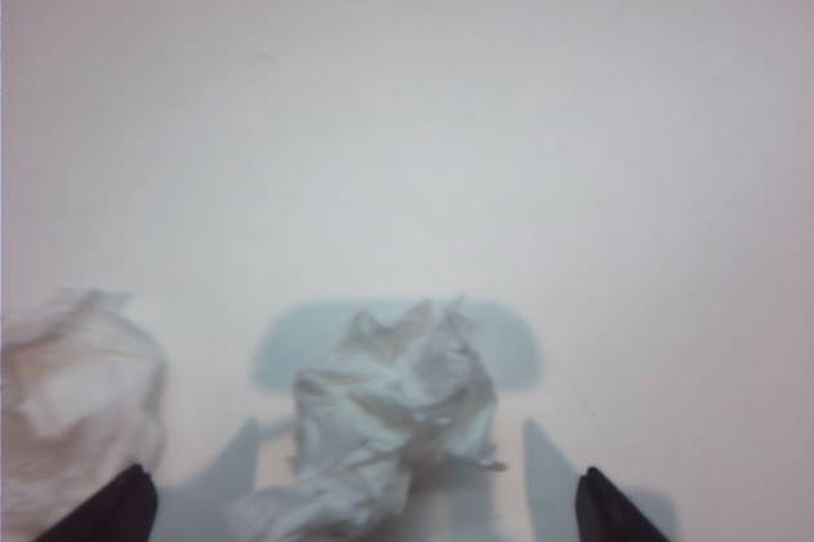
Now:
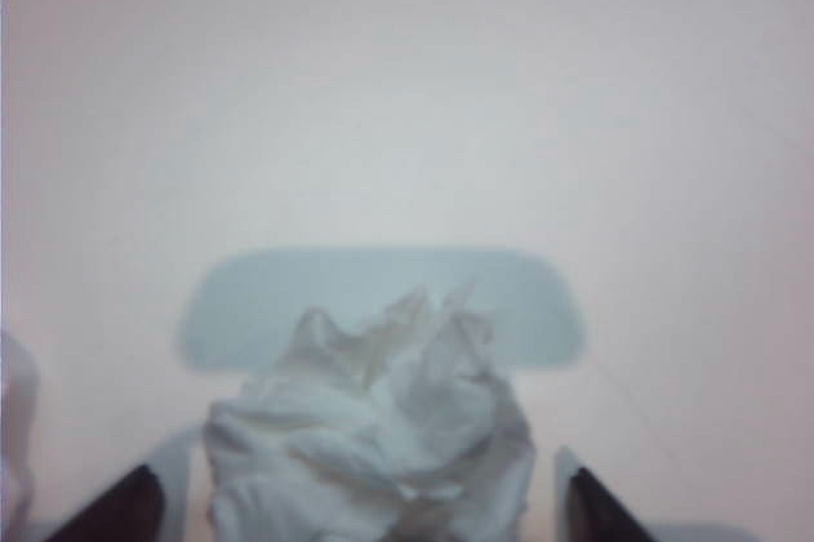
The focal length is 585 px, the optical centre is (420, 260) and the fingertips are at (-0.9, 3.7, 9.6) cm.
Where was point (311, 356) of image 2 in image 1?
[360, 340]
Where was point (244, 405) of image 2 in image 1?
[320, 367]
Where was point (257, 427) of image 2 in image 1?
[328, 381]
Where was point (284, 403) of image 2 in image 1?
[344, 366]
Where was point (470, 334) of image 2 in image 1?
[458, 326]
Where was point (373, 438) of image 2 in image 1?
[398, 386]
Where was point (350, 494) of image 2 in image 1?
[384, 421]
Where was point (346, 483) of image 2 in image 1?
[381, 414]
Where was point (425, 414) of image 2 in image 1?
[428, 373]
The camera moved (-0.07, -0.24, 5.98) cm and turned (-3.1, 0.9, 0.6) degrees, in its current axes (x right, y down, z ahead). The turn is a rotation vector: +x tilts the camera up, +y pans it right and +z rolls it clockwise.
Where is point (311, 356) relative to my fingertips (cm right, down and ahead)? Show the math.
Match in image 1: (360, 340)
Lens distortion: small
Without the rotation = (360, 340) rotated by (3.1, -0.9, -0.6) degrees = (352, 309)
Shift in y = 309 - 356 = -47 px
Pixels from centre = 309 - 260 = 49 px
Depth = (focal length * move down - pixels from centre * move ahead) / shift = (585 * (-0.24) - 49 * 5.98) / (-47) = (-140.4 - 293.02) / (-47) = -433.42 / (-47) = 9.2 cm
Right of the camera = (x - centre x) * depth / focal length = (311 - 420) * 9.2 / 585 = -1.7 cm
Down from the camera = (y - centre y) * depth / focal length = (356 - 260) * 9.2 / 585 = 1.5 cm
Offset = (right, down, depth) - fingertips = (-1.7, 1.5, 9.2) - (-0.9, 3.7, 9.6) = (-0.8, -2.2, -0.4) cm
Between the fingers? no
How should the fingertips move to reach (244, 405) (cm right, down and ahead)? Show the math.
Match in image 1: (320, 367)
Lens distortion: small
Without the rotation = (320, 367) rotated by (3.1, -0.9, -0.6) degrees = (312, 336)
Shift in y = 336 - 405 = -69 px
Pixels from centre = 336 - 260 = 76 px
Depth = (focal length * move down - pixels from centre * move ahead) / shift = (585 * (-0.24) - 76 * 5.98) / (-69) = (-140.4 - 454.48) / (-69) = -594.88 / (-69) = 8.6 cm
Right of the camera = (x - centre x) * depth / focal length = (244 - 420) * 8.6 / 585 = -2.6 cm
Down from the camera = (y - centre y) * depth / focal length = (405 - 260) * 8.6 / 585 = 2.1 cm
Offset = (right, down, depth) - fingertips = (-2.6, 2.1, 8.6) - (-0.9, 3.7, 9.6) = (-1.7, -1.6, -1.0) cm
Between the fingers? no
